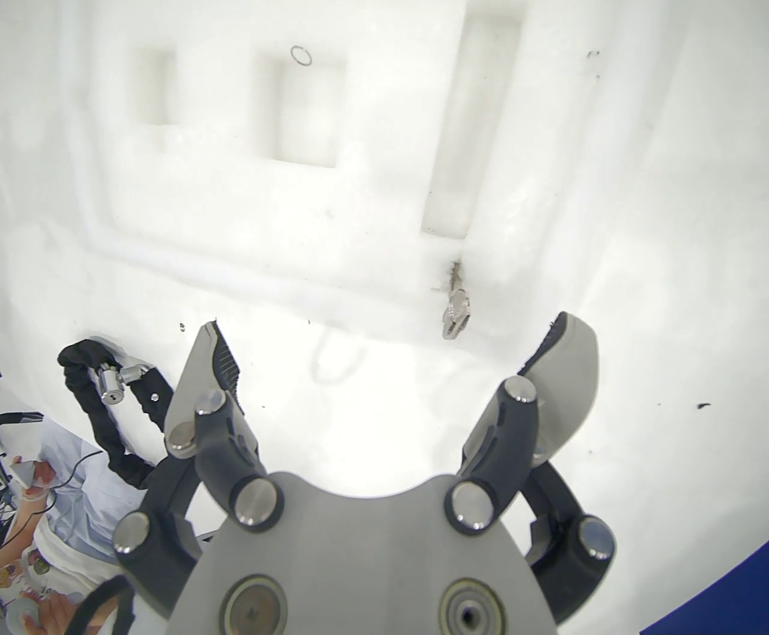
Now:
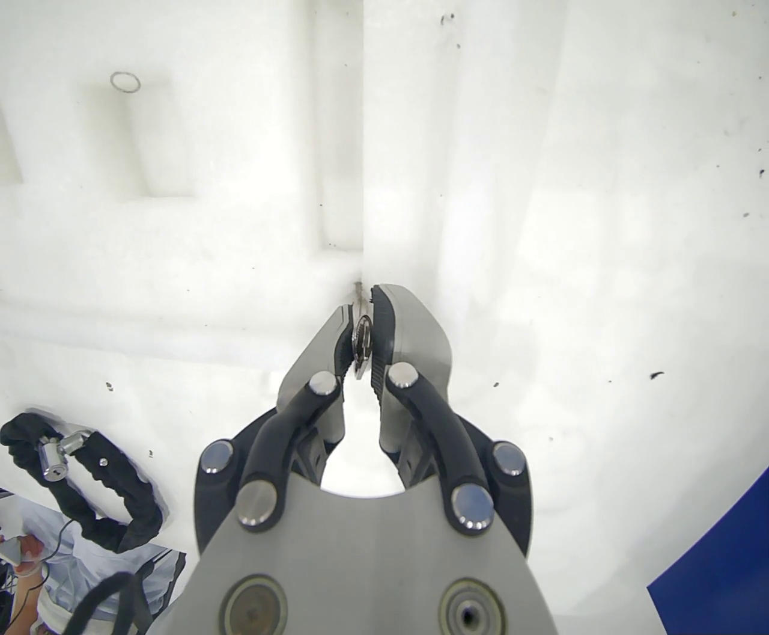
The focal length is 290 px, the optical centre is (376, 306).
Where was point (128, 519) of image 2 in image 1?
[158, 458]
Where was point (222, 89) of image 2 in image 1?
[383, 78]
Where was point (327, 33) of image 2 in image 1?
[487, 48]
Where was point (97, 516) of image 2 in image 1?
[126, 451]
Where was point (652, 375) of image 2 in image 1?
[699, 405]
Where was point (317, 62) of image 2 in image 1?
[472, 70]
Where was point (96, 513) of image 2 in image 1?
[125, 448]
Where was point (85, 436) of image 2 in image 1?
[144, 370]
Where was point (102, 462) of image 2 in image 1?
[153, 397]
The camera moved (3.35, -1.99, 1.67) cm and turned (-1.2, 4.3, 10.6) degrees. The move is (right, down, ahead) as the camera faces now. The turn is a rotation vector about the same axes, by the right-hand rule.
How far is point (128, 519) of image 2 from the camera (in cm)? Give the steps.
Match in image 1: (158, 458)
Lens distortion: too large to triangulate
Depth by eye ≈ 34.5 cm
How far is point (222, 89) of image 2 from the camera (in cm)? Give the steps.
Match in image 1: (383, 78)
Lens distortion: too large to triangulate
Depth by eye ≈ 10.4 cm
